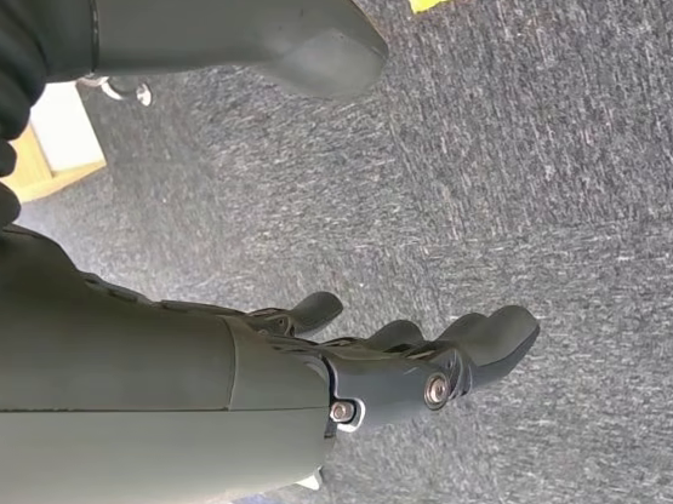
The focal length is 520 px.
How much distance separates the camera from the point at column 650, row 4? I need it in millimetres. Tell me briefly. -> Along the camera's viewing axis, the point at column 650, row 4 is 478 millimetres out.
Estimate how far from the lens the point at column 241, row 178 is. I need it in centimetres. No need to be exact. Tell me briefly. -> In this image, the depth of the point at column 241, row 178 is roughly 109 centimetres.
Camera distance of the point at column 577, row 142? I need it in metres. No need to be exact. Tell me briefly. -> The point at column 577, row 142 sits 0.58 metres from the camera.
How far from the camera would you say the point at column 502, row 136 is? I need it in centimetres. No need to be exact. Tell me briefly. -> The distance between the lens and the point at column 502, row 136 is 64 centimetres.
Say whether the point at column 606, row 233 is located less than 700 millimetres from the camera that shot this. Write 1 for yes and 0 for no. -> 1
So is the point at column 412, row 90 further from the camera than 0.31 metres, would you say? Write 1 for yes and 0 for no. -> 1
